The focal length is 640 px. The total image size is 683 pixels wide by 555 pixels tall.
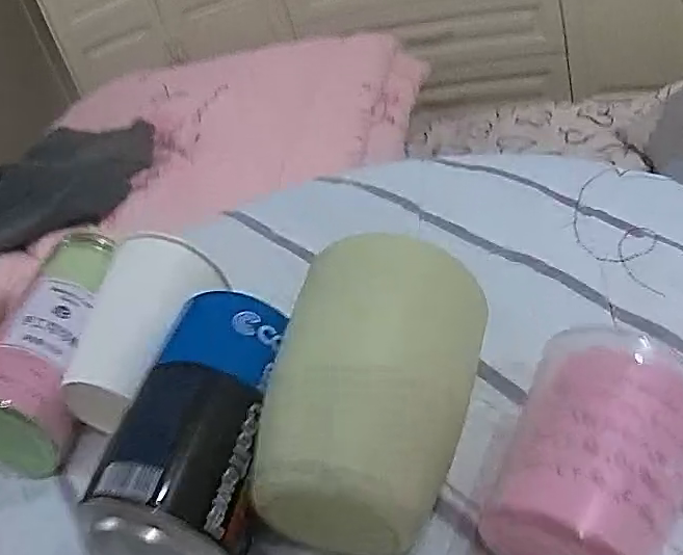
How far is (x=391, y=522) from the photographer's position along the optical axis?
19.1 cm

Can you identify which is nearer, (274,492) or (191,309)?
(274,492)

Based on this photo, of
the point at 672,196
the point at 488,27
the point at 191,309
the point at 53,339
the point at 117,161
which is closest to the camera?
the point at 191,309

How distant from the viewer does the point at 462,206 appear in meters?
0.39

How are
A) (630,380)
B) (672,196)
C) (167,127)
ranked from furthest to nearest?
(167,127)
(672,196)
(630,380)

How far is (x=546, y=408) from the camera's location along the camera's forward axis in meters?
0.18

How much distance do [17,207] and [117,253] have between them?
821mm

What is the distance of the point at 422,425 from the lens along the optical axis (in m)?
0.20

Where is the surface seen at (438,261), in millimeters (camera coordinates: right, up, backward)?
(36, 6, -241)

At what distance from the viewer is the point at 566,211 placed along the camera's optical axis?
356mm

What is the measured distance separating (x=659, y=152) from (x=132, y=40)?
164.3 cm

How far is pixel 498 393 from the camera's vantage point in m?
0.26

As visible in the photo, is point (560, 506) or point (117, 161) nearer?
point (560, 506)

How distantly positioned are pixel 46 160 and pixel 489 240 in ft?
3.19

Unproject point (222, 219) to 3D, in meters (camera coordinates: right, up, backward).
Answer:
(-0.085, 0.043, -0.457)

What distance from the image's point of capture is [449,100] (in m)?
1.95

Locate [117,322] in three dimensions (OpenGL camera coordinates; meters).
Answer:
(-0.109, -0.018, -0.300)

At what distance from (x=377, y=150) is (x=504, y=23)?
96.4cm

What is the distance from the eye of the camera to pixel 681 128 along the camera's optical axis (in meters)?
1.06

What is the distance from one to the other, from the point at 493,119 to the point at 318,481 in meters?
1.44

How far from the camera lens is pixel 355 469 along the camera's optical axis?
0.617ft

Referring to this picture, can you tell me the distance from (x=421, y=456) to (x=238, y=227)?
0.909 ft

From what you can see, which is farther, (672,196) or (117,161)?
(117,161)
